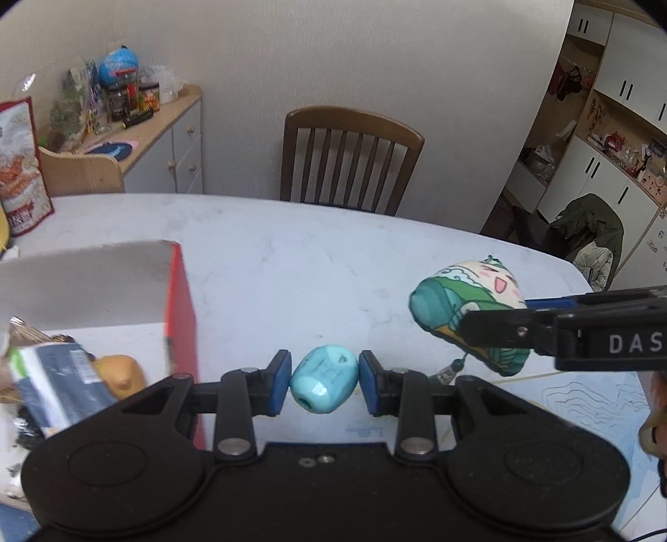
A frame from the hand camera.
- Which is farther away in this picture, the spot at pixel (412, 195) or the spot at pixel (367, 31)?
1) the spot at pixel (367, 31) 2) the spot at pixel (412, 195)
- 2
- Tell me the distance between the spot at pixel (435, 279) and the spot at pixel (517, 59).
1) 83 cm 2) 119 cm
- 2
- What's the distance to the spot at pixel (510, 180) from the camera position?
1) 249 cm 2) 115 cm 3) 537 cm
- 1
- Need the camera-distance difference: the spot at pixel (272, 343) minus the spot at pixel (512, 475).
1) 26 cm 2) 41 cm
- 1
